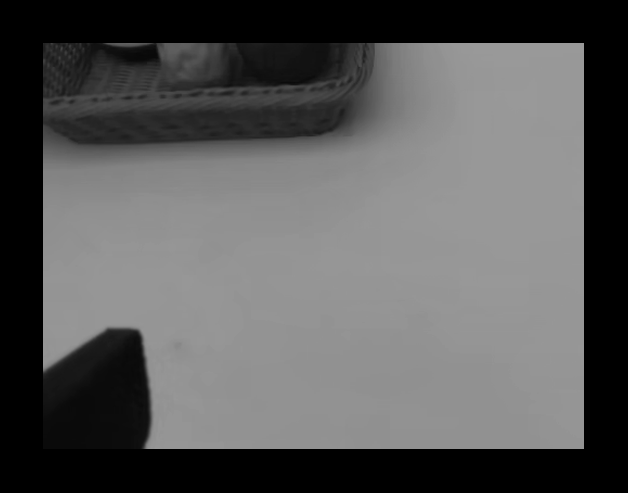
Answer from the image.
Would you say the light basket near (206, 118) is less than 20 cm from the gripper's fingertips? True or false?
False
